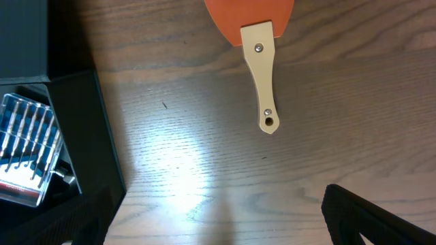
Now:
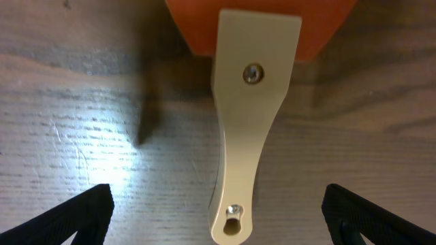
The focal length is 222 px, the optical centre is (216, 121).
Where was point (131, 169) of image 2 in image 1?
[218, 105]
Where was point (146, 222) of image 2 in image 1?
[229, 132]
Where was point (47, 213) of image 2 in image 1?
on the gripper
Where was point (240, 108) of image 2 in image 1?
[257, 62]
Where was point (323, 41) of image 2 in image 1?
[283, 26]
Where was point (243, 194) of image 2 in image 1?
[270, 102]
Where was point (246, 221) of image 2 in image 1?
[275, 117]
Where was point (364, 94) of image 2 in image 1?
[317, 43]
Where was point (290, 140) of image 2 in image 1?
[287, 74]
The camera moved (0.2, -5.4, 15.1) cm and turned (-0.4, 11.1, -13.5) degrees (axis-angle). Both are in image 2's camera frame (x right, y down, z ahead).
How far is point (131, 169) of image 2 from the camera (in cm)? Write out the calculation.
Match in image 1: (218, 105)
Lens distortion: small
Corrected for the turn = (218, 105) rotated by (0.4, -11.1, 13.5) degrees = (179, 99)
Shift in y = 99 - 169 = -70 px
Pixels from centre = 99 - 121 = -22 px
Depth = (focal length * move down - pixels from centre * move ahead) / shift = (222 * (-5.4) - (-22) * 15.1) / (-70) = (-1198.8 - (-332.2)) / (-70) = -866.6 / (-70) = 12.4 cm
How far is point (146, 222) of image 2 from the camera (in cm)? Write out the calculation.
Match in image 1: (229, 132)
Lens distortion: small
Corrected for the turn = (229, 132) rotated by (0.4, -11.1, 13.5) degrees = (183, 128)
Shift in y = 128 - 222 = -94 px
Pixels from centre = 128 - 121 = 7 px
Depth = (focal length * move down - pixels from centre * move ahead) / shift = (222 * (-5.4) - 7 * 15.1) / (-94) = (-1198.8 - 105.7) / (-94) = -1304.5 / (-94) = 13.9 cm
